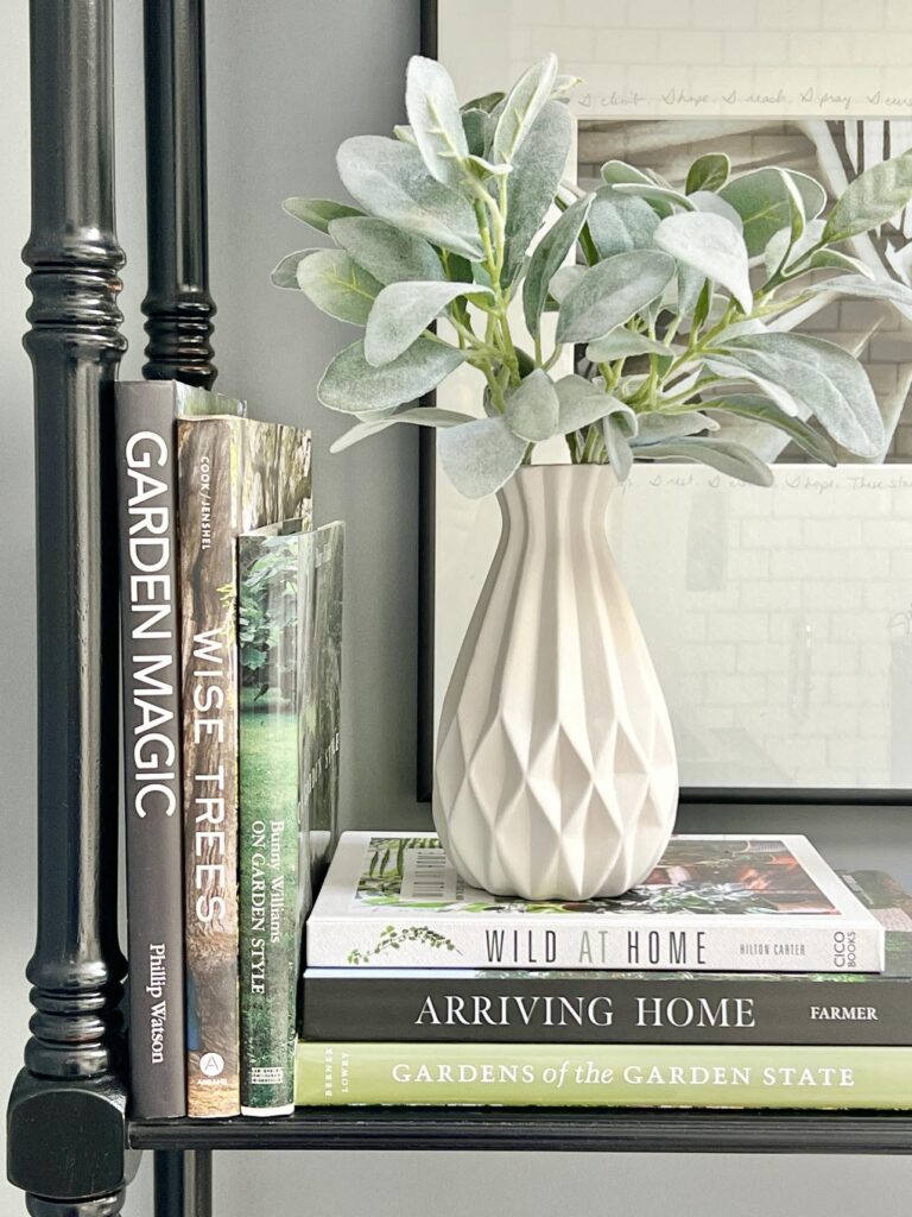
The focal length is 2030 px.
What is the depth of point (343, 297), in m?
0.866
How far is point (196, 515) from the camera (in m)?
0.836
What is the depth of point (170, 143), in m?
1.026
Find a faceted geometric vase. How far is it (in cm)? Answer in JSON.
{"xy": [553, 710], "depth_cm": 88.5}
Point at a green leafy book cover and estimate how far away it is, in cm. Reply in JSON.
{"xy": [283, 779], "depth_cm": 85.0}
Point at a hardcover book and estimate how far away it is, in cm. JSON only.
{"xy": [151, 727], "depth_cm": 84.2}
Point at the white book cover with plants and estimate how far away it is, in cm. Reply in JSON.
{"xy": [599, 934], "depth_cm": 86.9}
